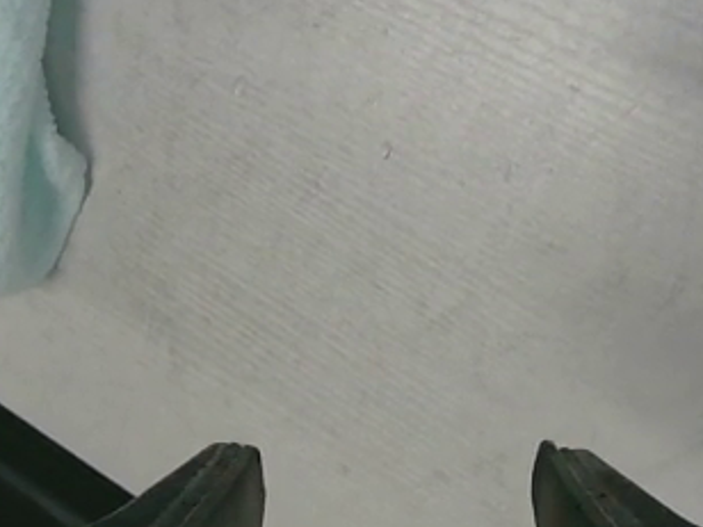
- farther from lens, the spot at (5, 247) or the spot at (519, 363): The spot at (5, 247).
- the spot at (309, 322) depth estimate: 321 millimetres.
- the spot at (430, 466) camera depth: 322 millimetres.
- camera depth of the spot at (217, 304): 339 millimetres.
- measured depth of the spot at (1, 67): 341 millimetres.
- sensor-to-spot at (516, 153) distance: 258 millimetres.
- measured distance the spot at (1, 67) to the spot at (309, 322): 147 millimetres.
